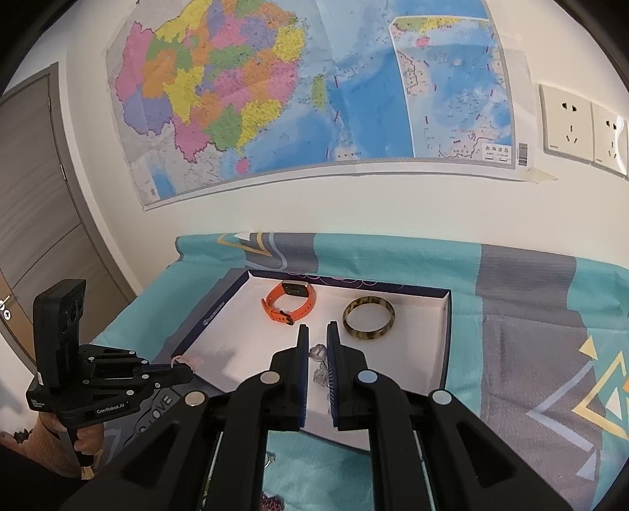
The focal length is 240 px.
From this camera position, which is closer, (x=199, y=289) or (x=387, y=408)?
(x=387, y=408)

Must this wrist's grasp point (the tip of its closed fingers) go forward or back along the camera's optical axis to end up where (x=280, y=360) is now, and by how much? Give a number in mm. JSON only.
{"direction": "back", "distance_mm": 41}

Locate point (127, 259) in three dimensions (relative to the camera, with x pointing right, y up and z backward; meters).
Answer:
(-1.083, 0.073, -1.070)

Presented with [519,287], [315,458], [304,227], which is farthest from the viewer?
[304,227]

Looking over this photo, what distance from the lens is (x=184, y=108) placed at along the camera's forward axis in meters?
0.338

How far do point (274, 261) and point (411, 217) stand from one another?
26.1cm

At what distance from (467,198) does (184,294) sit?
0.501m

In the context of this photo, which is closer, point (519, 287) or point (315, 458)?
point (315, 458)

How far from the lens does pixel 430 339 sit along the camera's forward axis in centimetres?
23.3

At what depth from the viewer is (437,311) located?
0.257m

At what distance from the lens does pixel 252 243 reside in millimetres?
450

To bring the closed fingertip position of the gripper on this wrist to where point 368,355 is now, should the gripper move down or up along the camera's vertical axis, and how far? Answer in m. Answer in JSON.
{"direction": "down", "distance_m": 0.051}

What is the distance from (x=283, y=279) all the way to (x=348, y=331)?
0.434ft

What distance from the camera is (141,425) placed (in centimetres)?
19.8

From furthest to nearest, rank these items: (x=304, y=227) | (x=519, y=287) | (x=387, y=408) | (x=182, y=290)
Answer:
(x=182, y=290)
(x=304, y=227)
(x=519, y=287)
(x=387, y=408)

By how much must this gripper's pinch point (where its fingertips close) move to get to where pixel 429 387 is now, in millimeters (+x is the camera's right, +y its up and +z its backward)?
(107, -73, -61)

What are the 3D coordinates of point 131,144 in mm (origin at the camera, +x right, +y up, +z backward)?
(-532, 367, -470)

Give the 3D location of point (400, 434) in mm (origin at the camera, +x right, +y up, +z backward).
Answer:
(21, -41, -47)

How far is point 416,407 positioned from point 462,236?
293mm

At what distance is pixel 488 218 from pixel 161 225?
2.646 feet

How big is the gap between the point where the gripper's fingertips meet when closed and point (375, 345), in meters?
0.140

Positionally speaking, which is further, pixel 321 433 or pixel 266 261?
pixel 266 261

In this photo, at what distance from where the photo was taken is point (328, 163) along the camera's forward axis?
312 millimetres

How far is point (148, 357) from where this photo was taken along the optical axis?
29.9 centimetres

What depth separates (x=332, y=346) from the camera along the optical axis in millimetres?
98

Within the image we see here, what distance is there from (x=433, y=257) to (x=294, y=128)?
0.869 ft

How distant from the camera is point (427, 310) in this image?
263 mm
